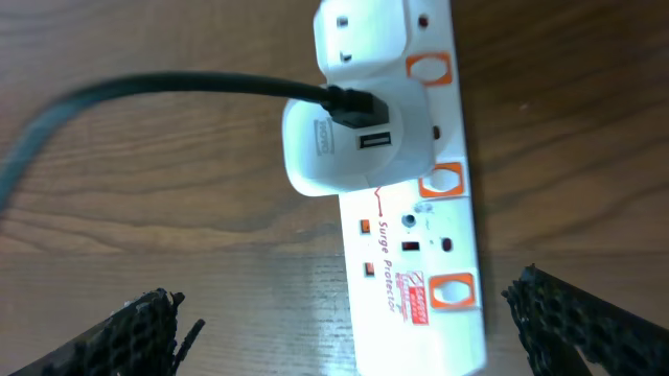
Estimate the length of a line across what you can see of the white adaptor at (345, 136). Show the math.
Real size ≈ 6.7 cm
Endpoints: (283, 147), (431, 122)
Size in pixels = √((431 − 283)² + (147 − 122)²) = 150 px
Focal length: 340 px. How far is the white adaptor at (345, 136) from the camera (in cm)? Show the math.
Distance from the camera = focal length × real size / size in pixels = 340 × 6.7 / 150 = 15.2 cm
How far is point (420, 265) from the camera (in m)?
0.168
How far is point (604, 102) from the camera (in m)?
0.164
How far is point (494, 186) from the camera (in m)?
0.180
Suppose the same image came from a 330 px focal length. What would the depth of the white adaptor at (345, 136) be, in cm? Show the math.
Distance from the camera = focal length × real size / size in pixels = 330 × 6.7 / 150 = 14.7 cm
